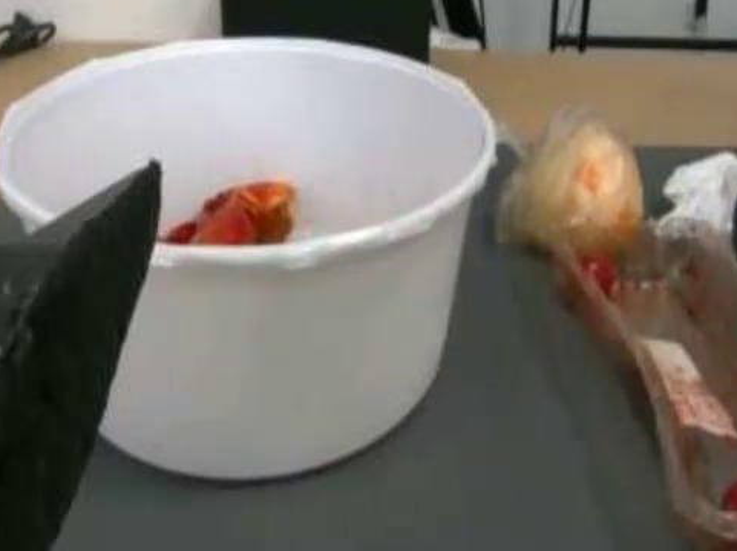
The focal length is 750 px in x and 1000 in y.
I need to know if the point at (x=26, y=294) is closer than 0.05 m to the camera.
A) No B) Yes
A
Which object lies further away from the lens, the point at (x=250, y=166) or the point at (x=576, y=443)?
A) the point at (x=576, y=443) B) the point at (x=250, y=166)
B
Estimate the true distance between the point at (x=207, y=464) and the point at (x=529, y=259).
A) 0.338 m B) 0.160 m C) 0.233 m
C
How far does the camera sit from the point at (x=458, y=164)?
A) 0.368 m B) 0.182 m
A
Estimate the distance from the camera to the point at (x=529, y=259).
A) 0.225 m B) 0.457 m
B
